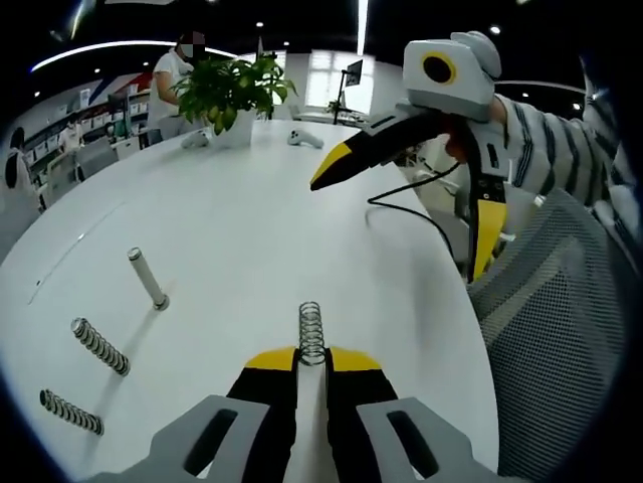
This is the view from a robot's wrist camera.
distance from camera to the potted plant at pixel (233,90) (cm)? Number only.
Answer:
43.9
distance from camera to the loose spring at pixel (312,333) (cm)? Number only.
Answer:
14.5
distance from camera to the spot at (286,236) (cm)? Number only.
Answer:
23.8
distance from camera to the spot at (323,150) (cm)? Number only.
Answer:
62.7
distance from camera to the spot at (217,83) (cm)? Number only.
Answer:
40.9
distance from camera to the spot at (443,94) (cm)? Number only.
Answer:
10.9
